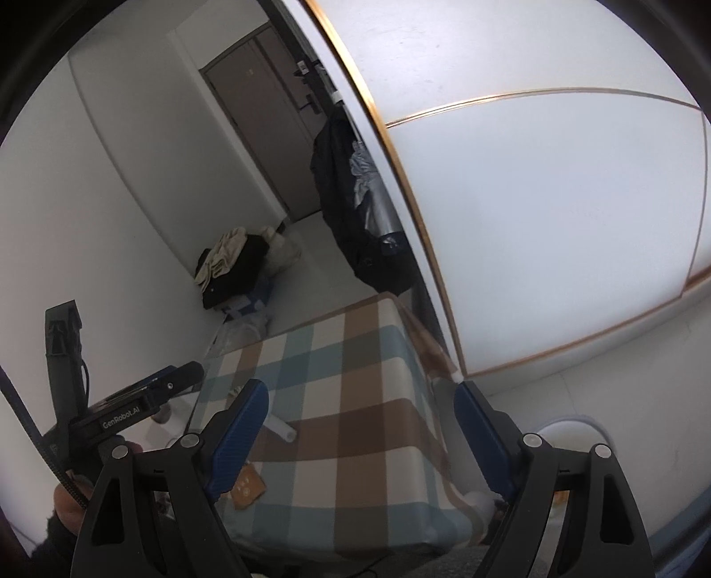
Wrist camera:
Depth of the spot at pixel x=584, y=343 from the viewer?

20.1 inches

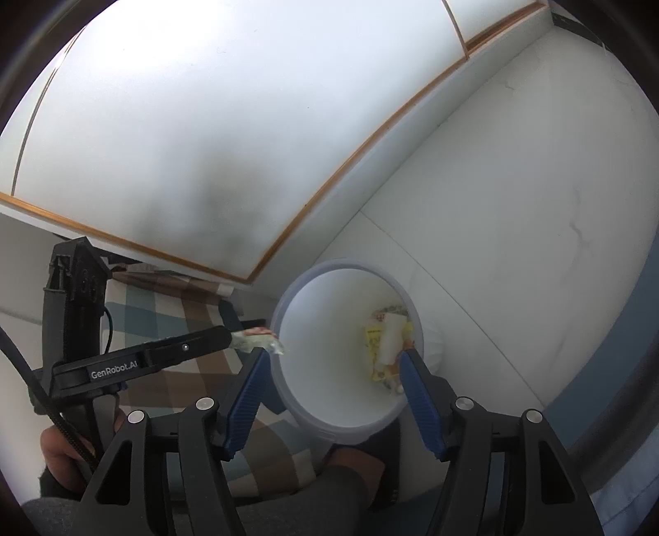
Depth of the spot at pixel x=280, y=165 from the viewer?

15.6 inches

